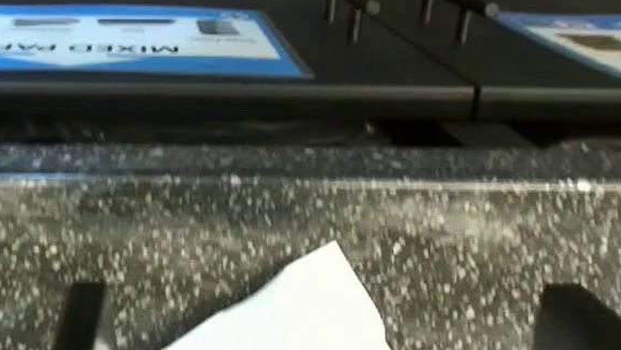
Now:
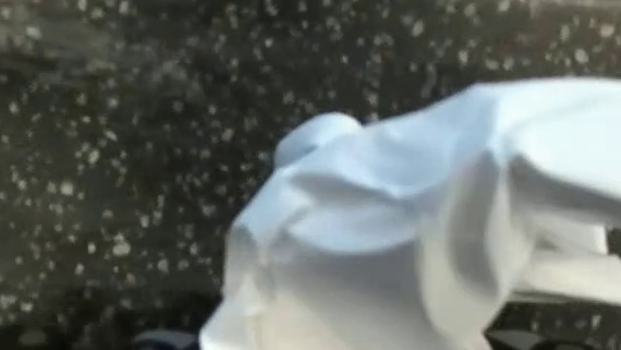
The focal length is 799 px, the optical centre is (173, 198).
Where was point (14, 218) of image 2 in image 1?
[418, 304]
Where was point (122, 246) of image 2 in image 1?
[471, 315]
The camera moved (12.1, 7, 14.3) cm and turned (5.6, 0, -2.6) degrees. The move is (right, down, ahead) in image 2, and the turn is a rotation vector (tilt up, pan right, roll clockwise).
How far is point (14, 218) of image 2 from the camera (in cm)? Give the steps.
In image 1: (418, 304)
Lens distortion: small
Without the rotation = (418, 304) rotated by (-5.6, 0, 2.6) degrees = (416, 396)
Parallax in x = 416 - 14 = 402 px
Pixels from centre = 416 - 173 = 243 px
Depth = (focal length · move right - pixels from centre · move ahead) / parallax = (799 · 12.1 - 243 · 14.3) / 402 = (9667.9 - 3474.9) / 402 = 6193 / 402 = 15.4 cm
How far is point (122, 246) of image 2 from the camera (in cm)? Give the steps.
In image 1: (471, 315)
Lens distortion: small
Without the rotation = (471, 315) rotated by (-5.6, 0, 2.6) degrees = (470, 410)
Parallax in x = 470 - 122 = 348 px
Pixels from centre = 470 - 173 = 297 px
Depth = (focal length · move right - pixels from centre · move ahead) / parallax = (799 · 12.1 - 297 · 14.3) / 348 = (9667.9 - 4247.1) / 348 = 5420.8 / 348 = 15.6 cm
